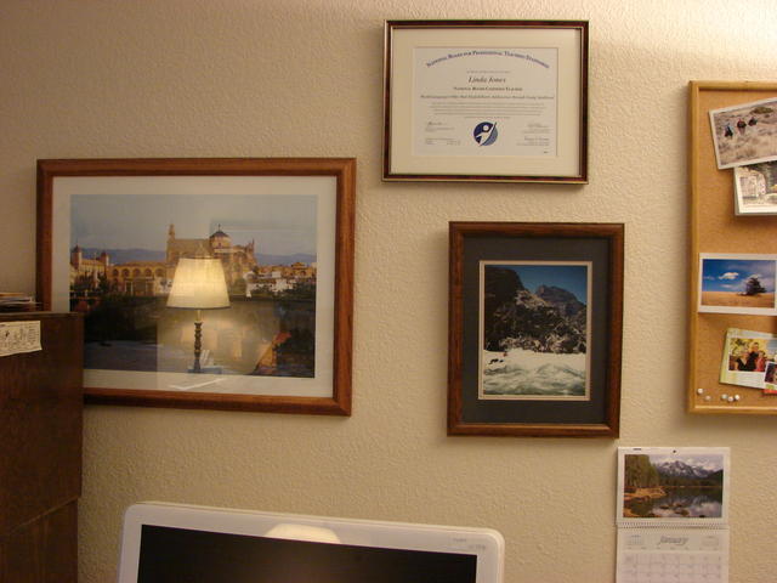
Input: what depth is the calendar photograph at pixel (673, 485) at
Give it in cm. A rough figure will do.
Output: About 117 cm.
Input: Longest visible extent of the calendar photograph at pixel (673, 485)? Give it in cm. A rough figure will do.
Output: About 20 cm.
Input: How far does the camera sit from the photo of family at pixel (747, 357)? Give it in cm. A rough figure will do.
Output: About 115 cm.
